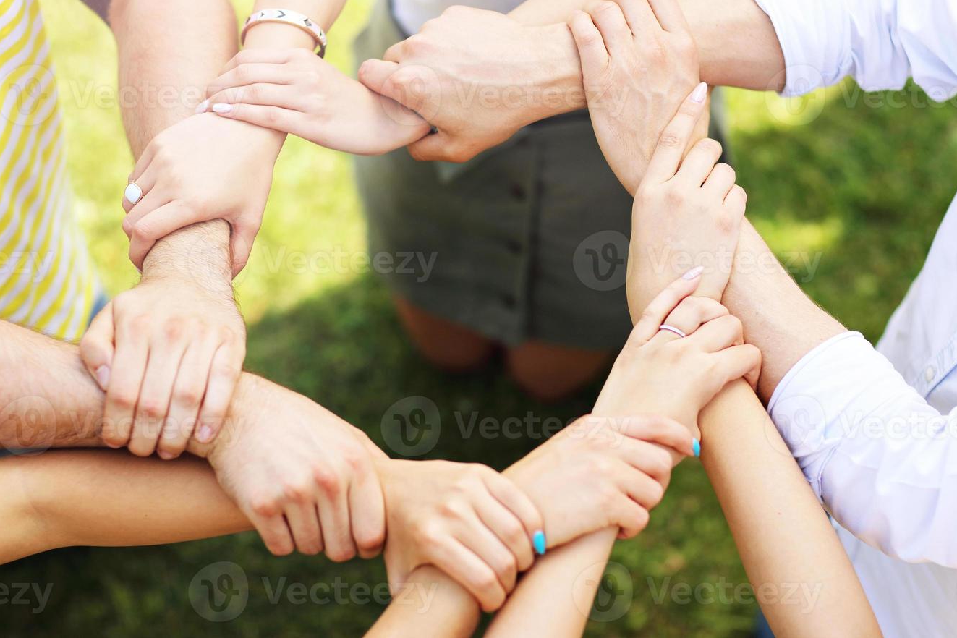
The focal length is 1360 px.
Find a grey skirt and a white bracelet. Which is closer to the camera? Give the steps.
Grey skirt: at (505, 229), depth ≈ 134.8 cm
White bracelet: at (288, 21), depth ≈ 105.6 cm
Comparison: 105.6 < 134.8
Closer to the camera: white bracelet
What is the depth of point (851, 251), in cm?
169.8
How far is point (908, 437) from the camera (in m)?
0.880
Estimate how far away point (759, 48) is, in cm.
104.0
